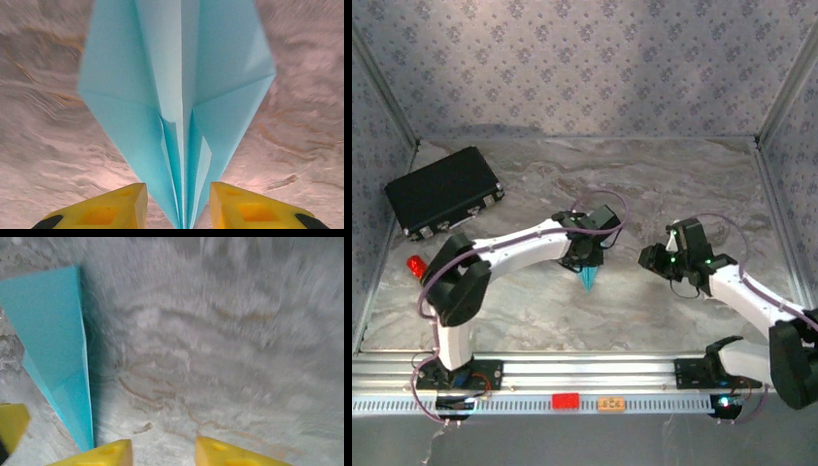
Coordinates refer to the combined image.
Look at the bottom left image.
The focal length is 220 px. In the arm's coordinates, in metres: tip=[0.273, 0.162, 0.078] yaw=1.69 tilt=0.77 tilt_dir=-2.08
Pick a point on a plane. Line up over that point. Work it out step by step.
Plane: pixel (57, 342)
Where the gripper would land: (225, 416)
Offset right in the image ≈ -0.149 m
Offset up in the image ≈ 0.057 m
Image right, in the arm's axes = (cos(yaw), sin(yaw)) = (cos(1.69), sin(1.69)) = (-0.119, 0.993)
Image up, in the arm's axes = (-sin(yaw), cos(yaw)) = (-0.993, -0.119)
Move = offset right × image right + offset up × image up = -0.149 × (-0.119, 0.993) + 0.057 × (-0.993, -0.119) = (-0.039, -0.155) m
Target = tip + move = (0.273, 0.162) + (-0.039, -0.155) = (0.234, 0.007) m
Length of the move = √((-0.039)² + (-0.155)²) = 0.160 m
Lined up already (within 0.02 m)? 0.160 ≥ 0.02, so no
